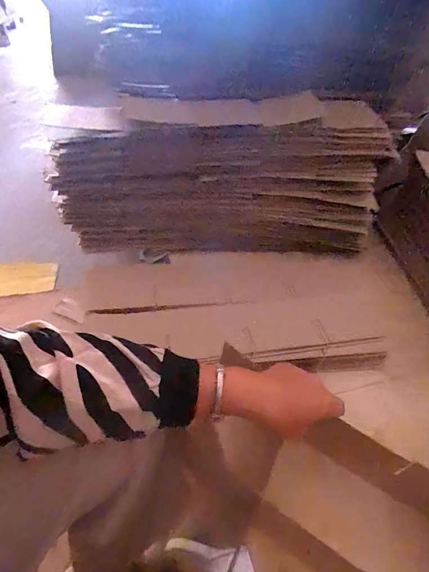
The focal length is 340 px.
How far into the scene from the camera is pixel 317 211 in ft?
2.30

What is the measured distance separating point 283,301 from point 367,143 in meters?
0.34

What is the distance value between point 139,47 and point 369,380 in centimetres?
73.0

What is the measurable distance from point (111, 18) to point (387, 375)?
84.6 centimetres

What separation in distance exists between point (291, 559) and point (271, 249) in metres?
0.55

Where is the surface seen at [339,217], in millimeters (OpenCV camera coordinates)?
(259, -142, 707)

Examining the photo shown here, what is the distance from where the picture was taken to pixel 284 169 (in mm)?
667

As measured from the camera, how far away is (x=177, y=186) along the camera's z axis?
0.65m

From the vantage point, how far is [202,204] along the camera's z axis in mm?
690

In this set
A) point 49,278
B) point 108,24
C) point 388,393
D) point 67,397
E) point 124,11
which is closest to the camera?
point 67,397

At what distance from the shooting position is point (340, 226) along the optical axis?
72.0 centimetres

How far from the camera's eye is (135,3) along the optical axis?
571 millimetres

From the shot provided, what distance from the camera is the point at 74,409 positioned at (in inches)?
11.76

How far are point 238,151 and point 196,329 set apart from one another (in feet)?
1.17

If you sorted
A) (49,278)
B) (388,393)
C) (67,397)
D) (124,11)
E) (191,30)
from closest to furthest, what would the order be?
1. (67,397)
2. (191,30)
3. (388,393)
4. (124,11)
5. (49,278)

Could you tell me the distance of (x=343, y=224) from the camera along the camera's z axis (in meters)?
0.72

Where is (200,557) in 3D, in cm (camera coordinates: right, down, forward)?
(-2.2, 42.7, 53.5)

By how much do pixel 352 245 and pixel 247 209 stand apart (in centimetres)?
24.1

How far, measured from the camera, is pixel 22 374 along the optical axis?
0.29 metres

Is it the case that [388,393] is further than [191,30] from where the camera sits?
Yes

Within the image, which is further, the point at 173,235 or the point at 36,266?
the point at 36,266

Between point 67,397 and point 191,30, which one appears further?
point 191,30

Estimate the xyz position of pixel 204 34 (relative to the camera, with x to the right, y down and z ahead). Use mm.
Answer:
(-11, -290, 391)
